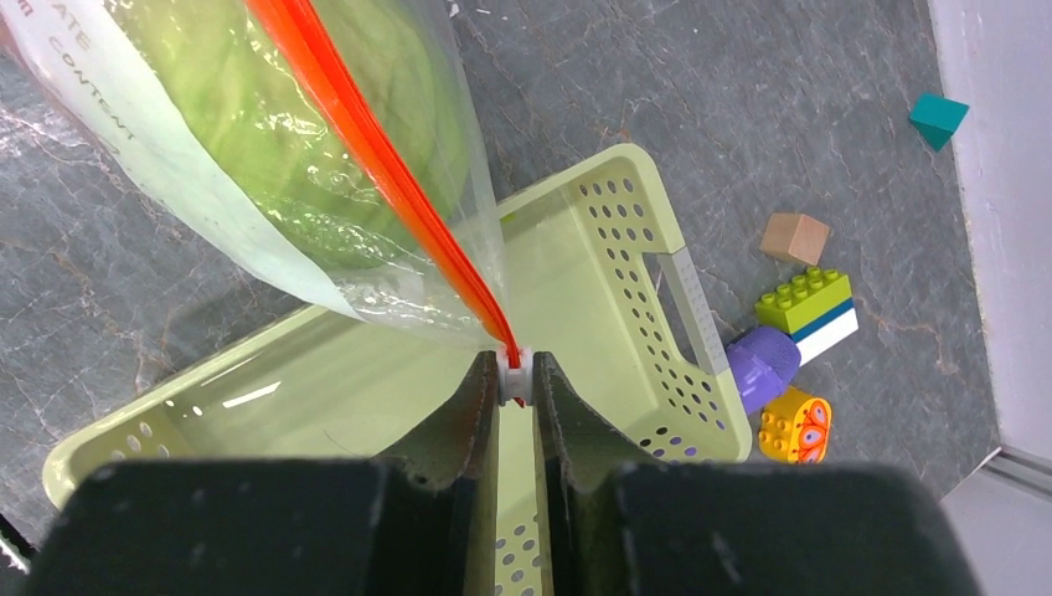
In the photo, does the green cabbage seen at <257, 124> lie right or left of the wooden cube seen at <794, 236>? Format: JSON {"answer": "left"}
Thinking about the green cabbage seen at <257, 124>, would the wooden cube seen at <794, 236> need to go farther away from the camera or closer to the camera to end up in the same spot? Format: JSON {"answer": "closer"}
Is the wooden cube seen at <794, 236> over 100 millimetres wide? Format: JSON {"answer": false}
